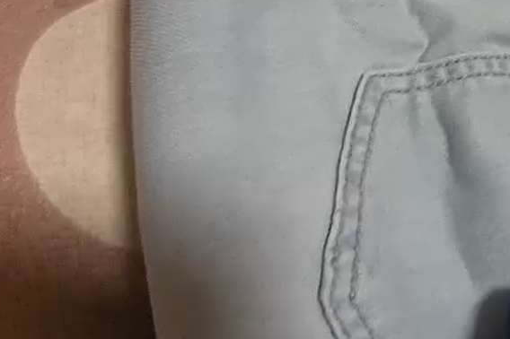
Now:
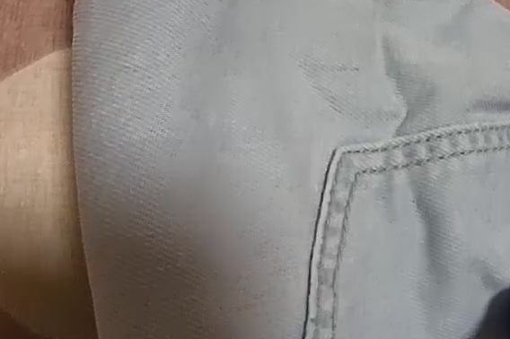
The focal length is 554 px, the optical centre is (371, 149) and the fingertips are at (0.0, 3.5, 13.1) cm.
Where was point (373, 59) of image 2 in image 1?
out of view
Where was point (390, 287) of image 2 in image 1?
[415, 190]
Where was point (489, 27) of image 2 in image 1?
out of view
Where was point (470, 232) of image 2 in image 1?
[491, 142]
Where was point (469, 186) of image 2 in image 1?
[488, 103]
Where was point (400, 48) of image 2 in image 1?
out of view
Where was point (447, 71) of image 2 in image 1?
[464, 10]
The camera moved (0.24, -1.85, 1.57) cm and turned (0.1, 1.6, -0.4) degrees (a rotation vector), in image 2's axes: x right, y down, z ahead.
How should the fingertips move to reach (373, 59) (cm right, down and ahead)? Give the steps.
In image 1: out of view, so can't triangulate
Depth ≈ 12.3 cm
Right of the camera = (x - centre x) * depth / focal length = (373 - 371) * 12.3 / 554 = 0.0 cm
Down from the camera = (y - centre y) * depth / focal length = (59 - 149) * 12.3 / 554 = -2.0 cm
From the fingertips = (right, down, depth) - fingertips = (0.0, -2.0, 12.3) - (0.0, 3.5, 13.1) = (0.0, -5.5, -0.8) cm
Would closing now pinch that exact spot? no
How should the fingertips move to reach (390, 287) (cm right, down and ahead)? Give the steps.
In image 1: (415, 190)
Lens distortion: small
With the camera's turn undone = (415, 190) rotated by (-0.1, -1.6, 0.4) degrees = (399, 191)
Disparity in y = 191 - 287 = -96 px
Pixels from centre = 191 - 149 = 42 px
Depth = (focal length * move down - pixels from centre * move ahead) / disparity = (554 * (-1.85) - 42 * 1.57) / (-96) = (-1024.9 - 65.94) / (-96) = -1090.84 / (-96) = 11.4 cm
Right of the camera = (x - centre x) * depth / focal length = (390 - 371) * 11.4 / 554 = 0.4 cm
Down from the camera = (y - centre y) * depth / focal length = (287 - 149) * 11.4 / 554 = 2.8 cm
From the fingertips = (right, down, depth) - fingertips = (0.4, 2.8, 11.4) - (0.0, 3.5, 13.1) = (0.4, -0.7, -1.7) cm
Would closing now pinch that exact spot? yes
